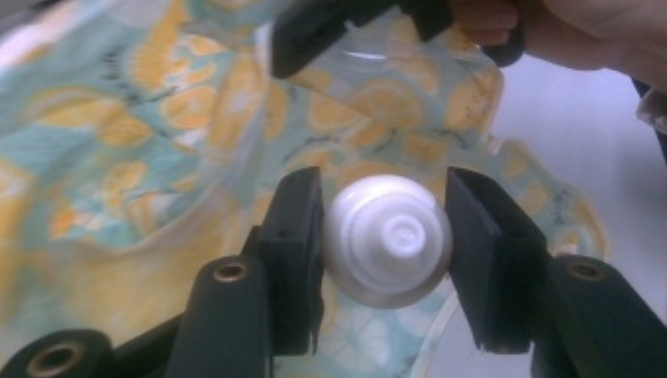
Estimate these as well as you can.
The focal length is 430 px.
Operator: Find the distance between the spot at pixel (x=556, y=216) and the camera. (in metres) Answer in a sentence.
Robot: Looking through the camera, the spot at pixel (x=556, y=216) is about 0.286 metres away.
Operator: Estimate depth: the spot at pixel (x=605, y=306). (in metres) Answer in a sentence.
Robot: The estimated depth of the spot at pixel (x=605, y=306) from the camera is 0.060 metres.
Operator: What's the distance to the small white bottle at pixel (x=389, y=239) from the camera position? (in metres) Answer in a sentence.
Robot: From where the picture was taken, the small white bottle at pixel (x=389, y=239) is about 0.087 metres away.
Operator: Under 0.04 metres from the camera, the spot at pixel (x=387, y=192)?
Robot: No.
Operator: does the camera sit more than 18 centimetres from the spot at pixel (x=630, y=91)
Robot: Yes.
